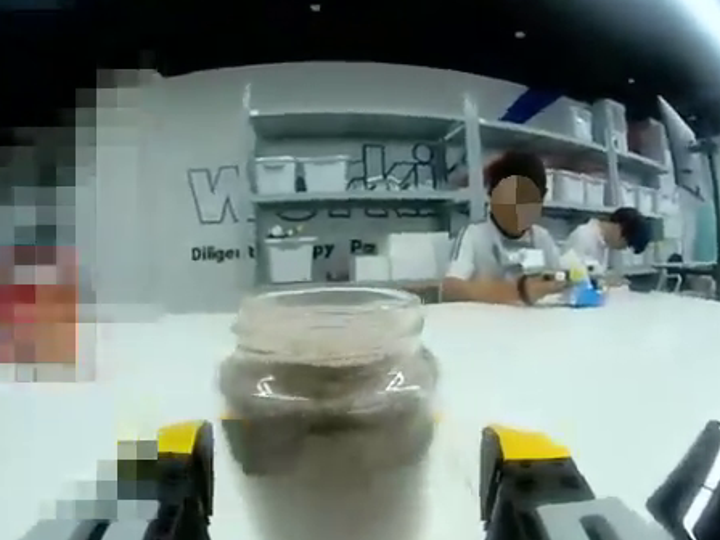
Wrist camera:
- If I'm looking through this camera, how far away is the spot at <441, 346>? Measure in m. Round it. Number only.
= 0.60
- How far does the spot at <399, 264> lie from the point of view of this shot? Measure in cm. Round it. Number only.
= 217
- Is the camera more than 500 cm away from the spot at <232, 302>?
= no
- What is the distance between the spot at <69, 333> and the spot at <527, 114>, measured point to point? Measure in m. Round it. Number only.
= 3.55
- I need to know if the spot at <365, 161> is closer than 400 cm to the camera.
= yes
